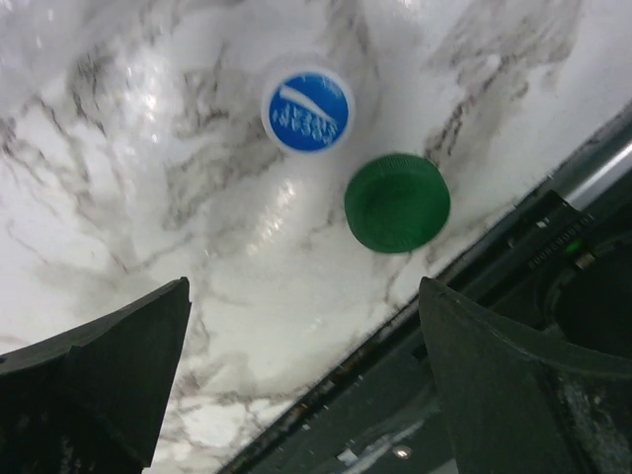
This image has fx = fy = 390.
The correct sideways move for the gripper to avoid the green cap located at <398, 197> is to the left.
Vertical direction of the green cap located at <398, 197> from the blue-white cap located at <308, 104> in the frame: down
